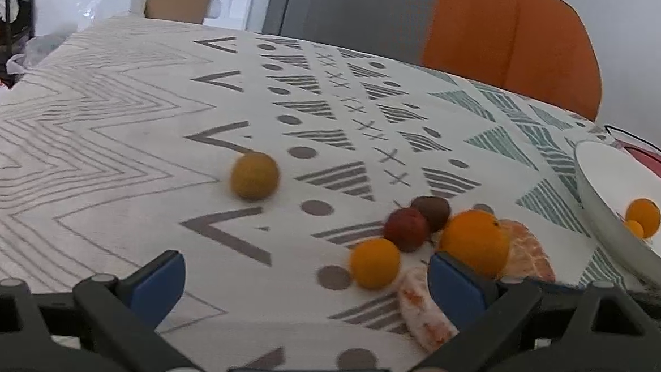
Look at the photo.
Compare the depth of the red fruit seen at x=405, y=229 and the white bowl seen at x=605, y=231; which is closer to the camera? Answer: The red fruit is closer to the camera.
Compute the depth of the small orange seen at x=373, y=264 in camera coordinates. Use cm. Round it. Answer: Looks like 19 centimeters.
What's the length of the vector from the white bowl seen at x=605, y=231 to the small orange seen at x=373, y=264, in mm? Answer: About 215 millimeters, straight-line.
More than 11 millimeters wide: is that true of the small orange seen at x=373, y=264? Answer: yep
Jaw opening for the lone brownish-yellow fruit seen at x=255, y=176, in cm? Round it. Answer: About 3 centimeters.
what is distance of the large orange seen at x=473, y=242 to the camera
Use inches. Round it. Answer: It's roughly 8 inches from the lens.
